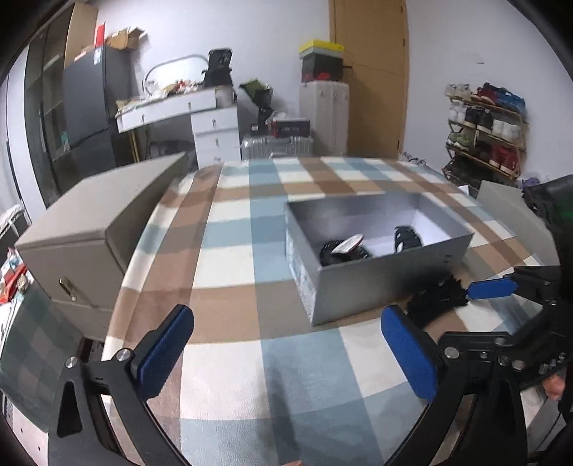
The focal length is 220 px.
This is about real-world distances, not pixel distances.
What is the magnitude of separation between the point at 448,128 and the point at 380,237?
197.5cm

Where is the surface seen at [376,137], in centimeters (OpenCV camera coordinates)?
(93.3, -111.6, 197.0)

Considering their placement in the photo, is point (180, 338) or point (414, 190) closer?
point (180, 338)

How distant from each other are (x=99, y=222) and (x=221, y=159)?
1430mm

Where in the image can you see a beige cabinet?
(93,233)

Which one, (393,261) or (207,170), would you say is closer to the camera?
(393,261)

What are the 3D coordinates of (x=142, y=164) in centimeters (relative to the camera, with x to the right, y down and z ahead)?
(-37.7, -21.0, 45.7)

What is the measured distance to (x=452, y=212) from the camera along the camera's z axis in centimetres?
33.4

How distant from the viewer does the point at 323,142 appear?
1.487 meters

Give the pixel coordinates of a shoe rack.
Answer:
[484,133]

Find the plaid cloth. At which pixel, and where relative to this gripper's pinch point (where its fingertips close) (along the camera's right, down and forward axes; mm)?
(233, 251), offset (-61, -27, 118)

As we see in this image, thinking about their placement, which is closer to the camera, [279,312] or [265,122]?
[279,312]

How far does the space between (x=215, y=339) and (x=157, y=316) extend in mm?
64

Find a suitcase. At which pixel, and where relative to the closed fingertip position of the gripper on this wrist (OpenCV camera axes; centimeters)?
(276, 147), offset (-6.7, -64.6, 115.9)

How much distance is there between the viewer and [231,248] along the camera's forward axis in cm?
25.2

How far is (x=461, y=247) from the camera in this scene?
17.0 centimetres

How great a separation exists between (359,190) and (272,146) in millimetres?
1054

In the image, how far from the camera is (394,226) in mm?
258

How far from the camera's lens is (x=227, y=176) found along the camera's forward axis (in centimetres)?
44.8

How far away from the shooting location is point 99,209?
263mm

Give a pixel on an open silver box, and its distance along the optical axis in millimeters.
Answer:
(358,287), 154 millimeters

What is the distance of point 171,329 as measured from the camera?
82mm
